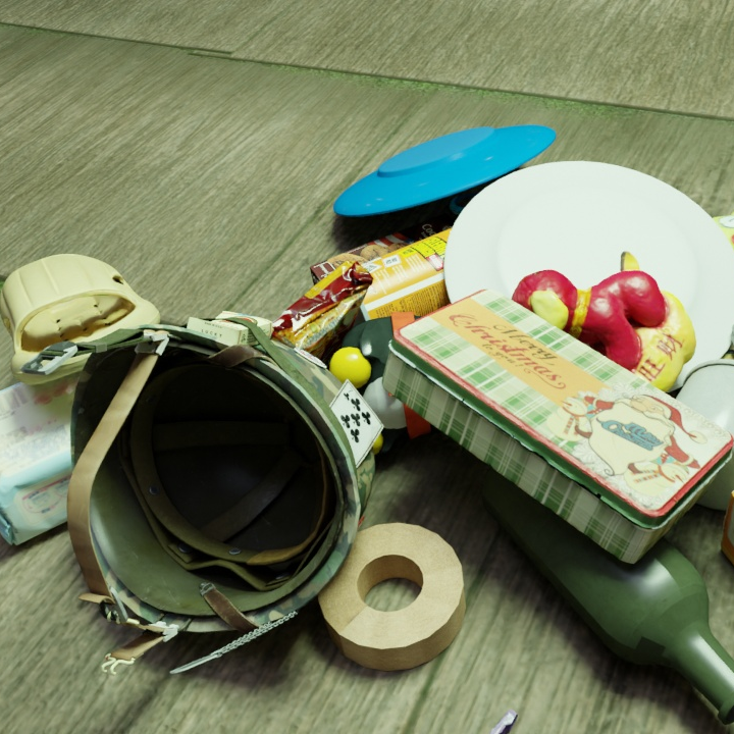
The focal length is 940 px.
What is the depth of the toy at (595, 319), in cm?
67.5
